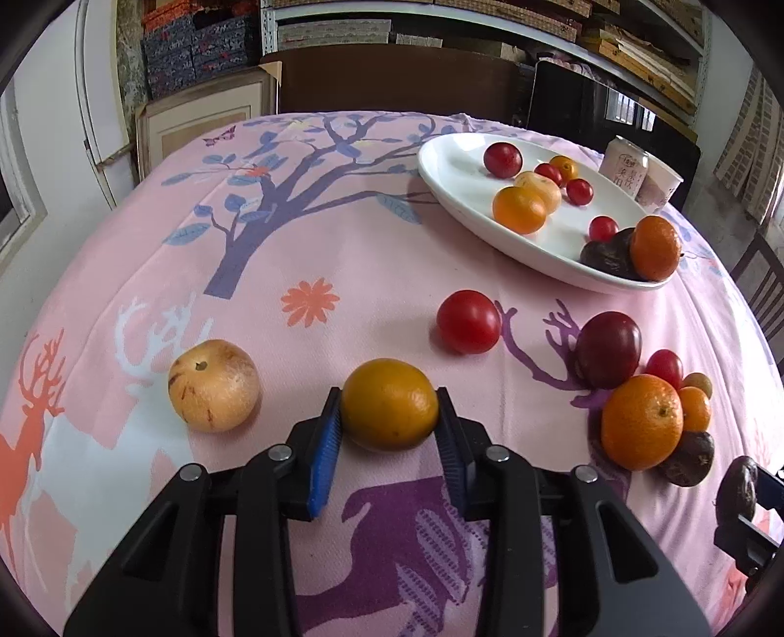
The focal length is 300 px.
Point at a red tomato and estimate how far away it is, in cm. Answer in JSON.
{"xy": [468, 321], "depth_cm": 13.0}
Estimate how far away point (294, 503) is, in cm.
6.3
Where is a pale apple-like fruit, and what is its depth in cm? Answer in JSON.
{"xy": [213, 386], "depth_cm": 9.9}
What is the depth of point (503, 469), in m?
0.070
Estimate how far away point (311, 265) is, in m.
0.179
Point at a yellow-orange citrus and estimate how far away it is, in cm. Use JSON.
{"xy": [390, 410], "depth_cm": 9.6}
